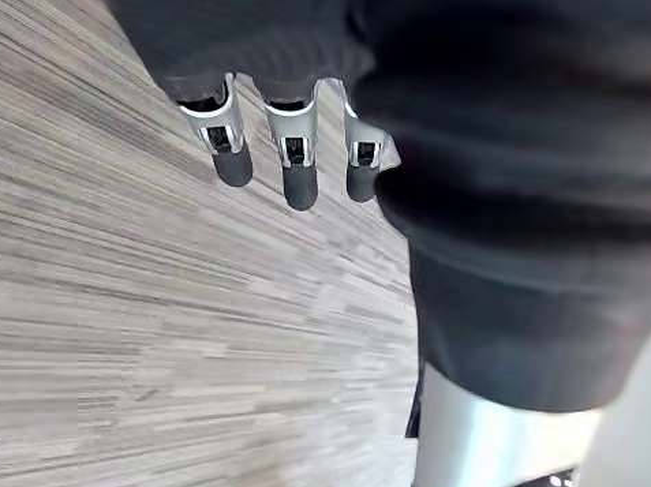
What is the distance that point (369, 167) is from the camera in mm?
202

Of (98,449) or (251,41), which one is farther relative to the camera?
(98,449)

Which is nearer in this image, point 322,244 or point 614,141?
point 614,141

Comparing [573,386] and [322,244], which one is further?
[322,244]

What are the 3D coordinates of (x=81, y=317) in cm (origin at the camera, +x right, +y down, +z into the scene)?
(-40.0, 12.2, 71.1)

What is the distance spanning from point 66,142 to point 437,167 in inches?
25.20

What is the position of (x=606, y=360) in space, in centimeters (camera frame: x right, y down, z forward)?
(5.9, 2.5, 8.3)

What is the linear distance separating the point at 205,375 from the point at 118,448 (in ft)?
0.707

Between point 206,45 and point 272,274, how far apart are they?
939 millimetres

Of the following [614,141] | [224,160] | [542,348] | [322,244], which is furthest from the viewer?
[322,244]

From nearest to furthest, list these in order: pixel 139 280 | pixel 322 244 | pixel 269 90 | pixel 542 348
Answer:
pixel 542 348
pixel 269 90
pixel 139 280
pixel 322 244

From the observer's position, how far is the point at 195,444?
3.530 ft

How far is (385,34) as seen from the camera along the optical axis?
0.070m

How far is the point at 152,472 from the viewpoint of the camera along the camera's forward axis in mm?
999

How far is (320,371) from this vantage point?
1.403 m

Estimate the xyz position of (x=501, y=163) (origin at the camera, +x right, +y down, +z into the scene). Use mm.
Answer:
(28, -13, 65)

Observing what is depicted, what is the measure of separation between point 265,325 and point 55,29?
746 millimetres

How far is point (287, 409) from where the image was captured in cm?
134.9

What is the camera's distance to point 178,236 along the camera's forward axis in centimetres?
77.6

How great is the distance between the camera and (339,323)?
1.365 meters

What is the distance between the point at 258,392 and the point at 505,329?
119.8 centimetres

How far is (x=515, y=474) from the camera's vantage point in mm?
107

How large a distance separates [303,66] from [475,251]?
0.055 meters
